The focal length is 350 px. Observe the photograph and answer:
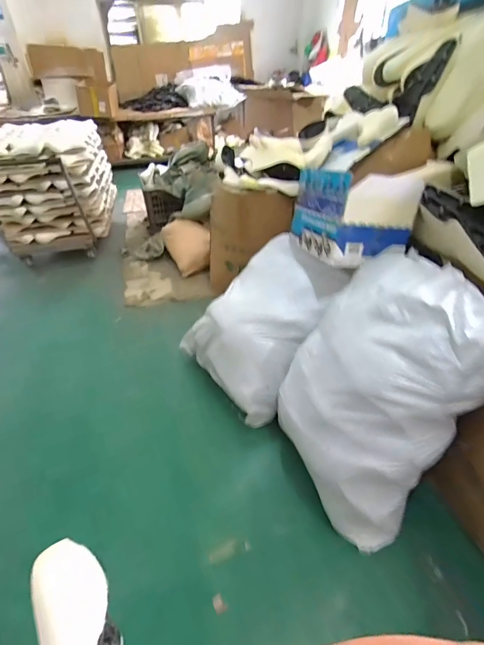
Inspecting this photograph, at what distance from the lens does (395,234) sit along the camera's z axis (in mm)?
1308

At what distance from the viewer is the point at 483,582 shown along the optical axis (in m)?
1.148

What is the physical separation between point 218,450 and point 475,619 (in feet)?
3.202

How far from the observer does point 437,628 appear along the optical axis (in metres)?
1.113

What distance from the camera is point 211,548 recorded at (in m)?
1.189

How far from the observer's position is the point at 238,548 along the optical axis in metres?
1.193

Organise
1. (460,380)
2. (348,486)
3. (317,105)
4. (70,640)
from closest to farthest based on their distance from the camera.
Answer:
1. (70,640)
2. (460,380)
3. (348,486)
4. (317,105)

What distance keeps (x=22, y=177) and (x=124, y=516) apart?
7.615 ft

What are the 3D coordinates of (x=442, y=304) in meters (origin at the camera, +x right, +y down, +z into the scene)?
(0.594, -0.053, 1.043)

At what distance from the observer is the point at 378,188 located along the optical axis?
1353 millimetres

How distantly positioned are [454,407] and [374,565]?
62.8cm

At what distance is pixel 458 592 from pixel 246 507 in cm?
73.6

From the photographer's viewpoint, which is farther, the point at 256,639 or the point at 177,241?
the point at 177,241

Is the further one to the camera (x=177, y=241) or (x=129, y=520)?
(x=177, y=241)

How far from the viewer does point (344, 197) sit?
121.2cm

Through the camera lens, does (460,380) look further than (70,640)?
Yes

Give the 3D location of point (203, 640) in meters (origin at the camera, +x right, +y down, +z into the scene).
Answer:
(-0.115, 0.952, 1.051)

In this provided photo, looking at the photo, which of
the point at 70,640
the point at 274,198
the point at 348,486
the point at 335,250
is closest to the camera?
the point at 70,640

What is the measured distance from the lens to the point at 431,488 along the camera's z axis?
4.141 ft

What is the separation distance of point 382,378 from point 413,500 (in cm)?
55.3

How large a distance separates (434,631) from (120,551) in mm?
1032

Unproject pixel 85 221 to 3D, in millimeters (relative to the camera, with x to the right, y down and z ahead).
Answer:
(-1144, -736, 2568)

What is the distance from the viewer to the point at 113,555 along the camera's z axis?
1142 mm
